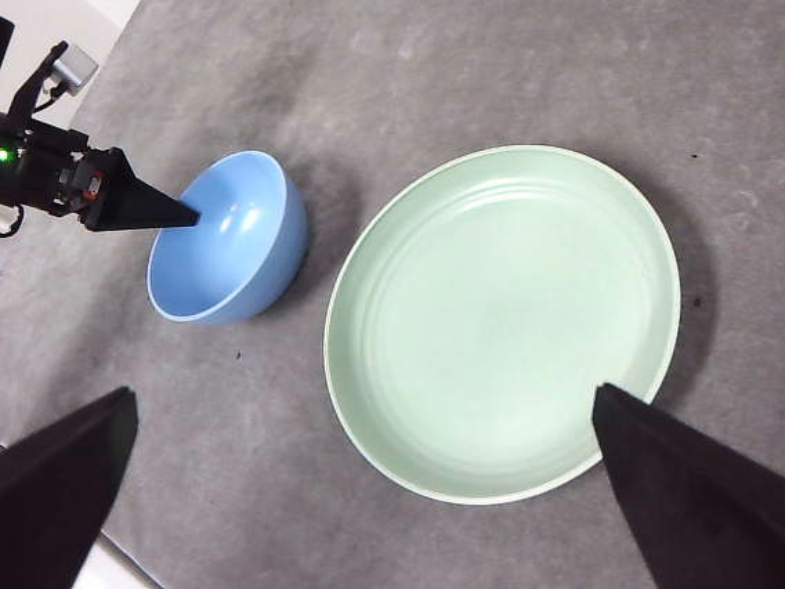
Q1. the green plate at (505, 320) or the blue bowl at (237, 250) closer to fingers
A1. the green plate

